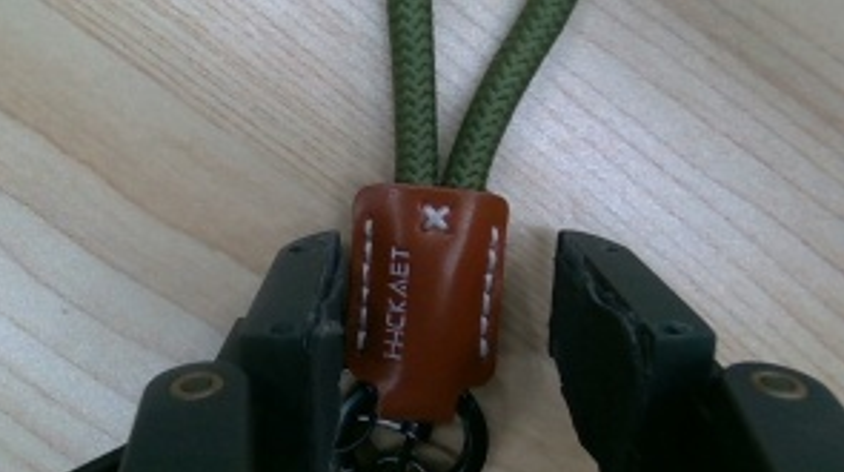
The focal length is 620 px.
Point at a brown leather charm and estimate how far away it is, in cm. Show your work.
Location: (427, 241)
Opposite edges: (416, 418), (432, 189)
Apparent size = sqrt((432 - 416)^2 + (418 - 189)^2) = 230 px
Physical size ≈ 3.7 cm
Depth = focal length * physical size / apparent size = 620 * 3.7 / 230 = 10.0 cm
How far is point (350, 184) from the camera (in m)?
0.108
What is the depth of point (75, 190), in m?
0.106
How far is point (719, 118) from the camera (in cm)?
10.8
